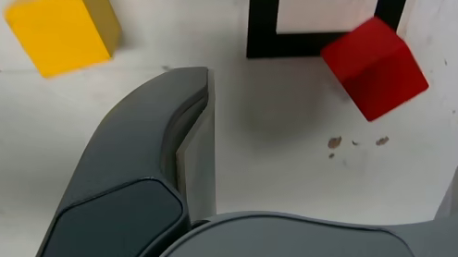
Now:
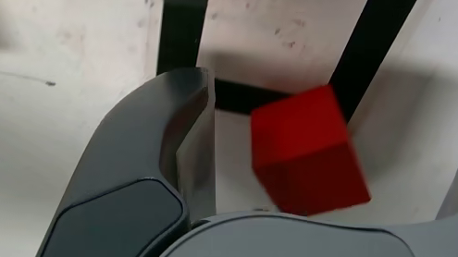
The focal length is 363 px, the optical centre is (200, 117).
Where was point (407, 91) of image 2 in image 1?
[431, 6]
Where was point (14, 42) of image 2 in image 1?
[140, 40]
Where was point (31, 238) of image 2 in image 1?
hidden
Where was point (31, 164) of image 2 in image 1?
hidden
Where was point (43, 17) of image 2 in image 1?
[163, 15]
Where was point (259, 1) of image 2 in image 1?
out of view
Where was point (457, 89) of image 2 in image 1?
out of view
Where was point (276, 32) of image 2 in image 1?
out of view
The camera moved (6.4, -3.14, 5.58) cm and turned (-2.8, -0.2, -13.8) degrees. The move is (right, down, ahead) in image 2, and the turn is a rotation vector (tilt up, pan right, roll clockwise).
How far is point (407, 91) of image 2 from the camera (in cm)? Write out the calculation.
Same point in image 1: (431, 6)
Lens distortion: small
Corrected for the turn = (431, 6) rotated by (2.8, 0.2, 13.8) degrees = (458, 46)
Parallax in x = 458 − 407 = 51 px
Pixels from centre = 458 − 200 = 258 px
Depth = (focal length × move right − pixels from centre × move ahead) ÷ parallax = (363 × 6.4 − 258 × 5.58) ÷ 51 = (2323.2 − 1439.64) ÷ 51 = 883.56 ÷ 51 = 17.3 cm
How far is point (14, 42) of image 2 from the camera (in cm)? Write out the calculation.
Same point in image 1: (140, 40)
Lens distortion: small
Corrected for the turn = (140, 40) rotated by (2.8, 0.2, 13.8) degrees = (163, 9)
Parallax in x = 163 − 14 = 149 px
Pixels from centre = 163 − 200 = -37 px
Depth = (focal length × move right − pixels from centre × move ahead) ÷ parallax = (363 × 6.4 − (-37) × 5.58) ÷ 149 = (2323.2 − (-206.46)) ÷ 149 = 2529.66 ÷ 149 = 17.0 cm
